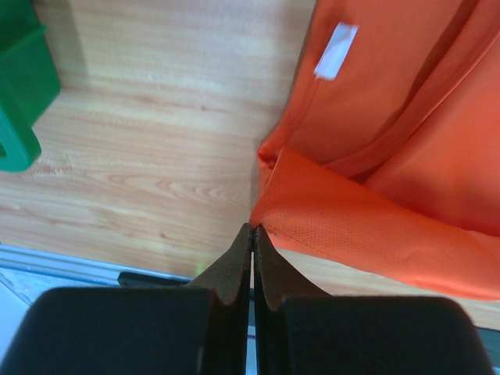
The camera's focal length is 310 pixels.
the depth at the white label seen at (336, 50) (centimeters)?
It's 14.6 centimeters away.

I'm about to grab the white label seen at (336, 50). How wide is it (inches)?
Something like 0.4 inches.

